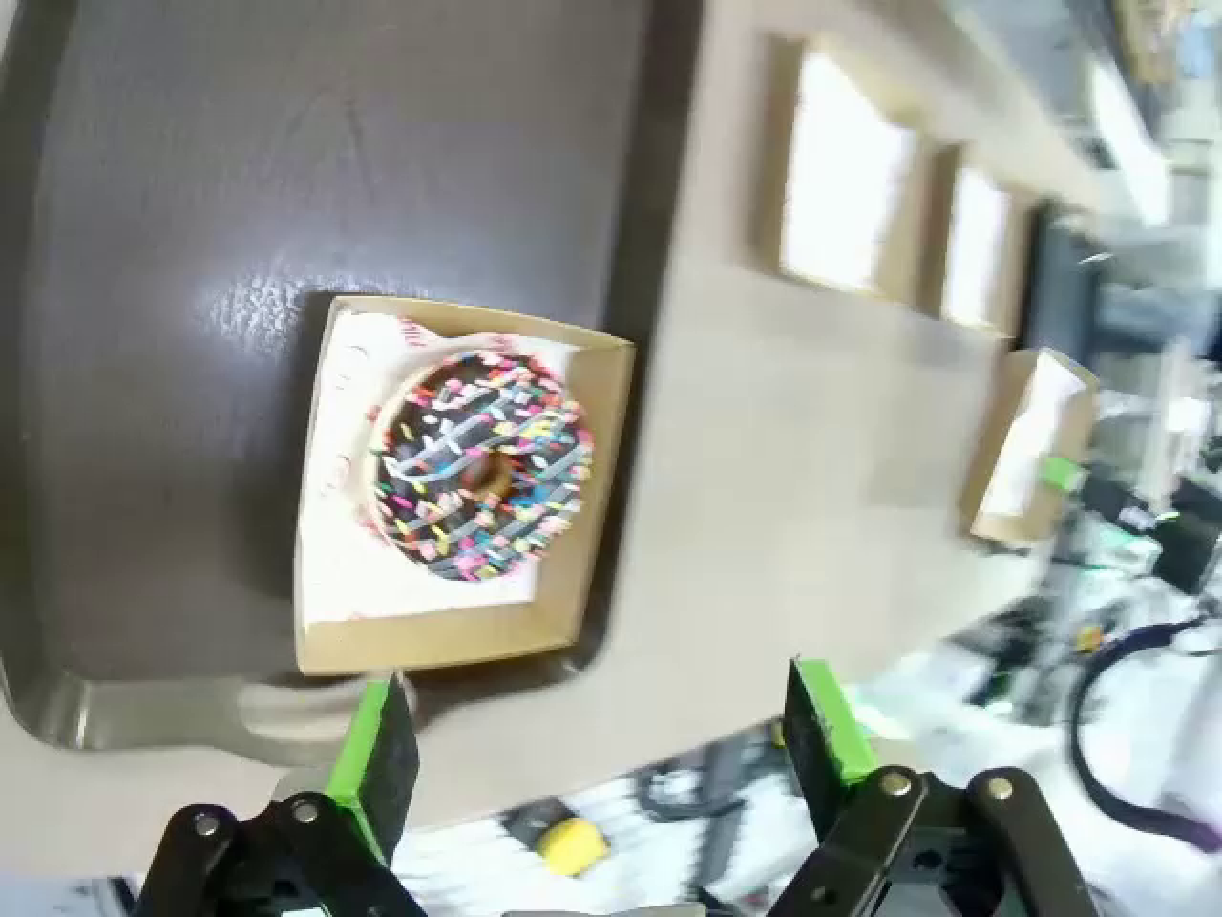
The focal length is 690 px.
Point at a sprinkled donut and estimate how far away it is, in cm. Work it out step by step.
Pixel: (485, 447)
Edge pixels: (397, 546), (560, 382)
Apparent span = √((560 − 397)² + (546 − 382)²) = 231 px
Real span ≈ 9.3 cm
Depth = focal length × real span ÷ apparent span = 690 × 9.3 ÷ 231 = 27.8 cm
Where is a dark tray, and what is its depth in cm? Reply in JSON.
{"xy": [222, 163], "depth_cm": 21.0}
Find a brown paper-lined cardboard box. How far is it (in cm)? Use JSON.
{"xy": [1033, 524], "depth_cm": 50.0}
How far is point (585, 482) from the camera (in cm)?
31.0
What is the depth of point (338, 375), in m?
0.238
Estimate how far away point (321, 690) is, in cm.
28.7
